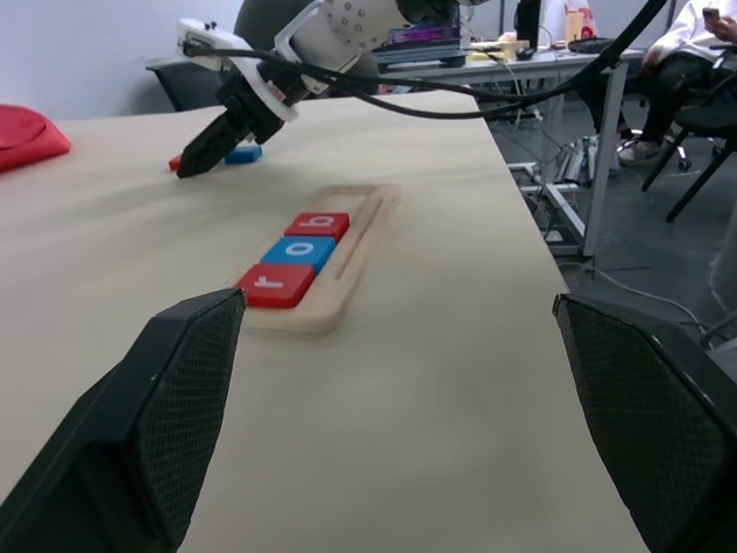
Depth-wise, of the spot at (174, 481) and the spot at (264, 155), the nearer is the spot at (174, 481).
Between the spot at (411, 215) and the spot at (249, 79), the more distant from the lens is the spot at (249, 79).
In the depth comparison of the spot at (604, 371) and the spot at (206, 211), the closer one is the spot at (604, 371).
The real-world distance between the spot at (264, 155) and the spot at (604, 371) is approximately 0.397 metres.
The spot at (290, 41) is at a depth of 0.361 metres.
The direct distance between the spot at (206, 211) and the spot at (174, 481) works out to 0.280 metres.
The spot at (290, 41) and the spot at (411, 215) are 0.190 metres apart.
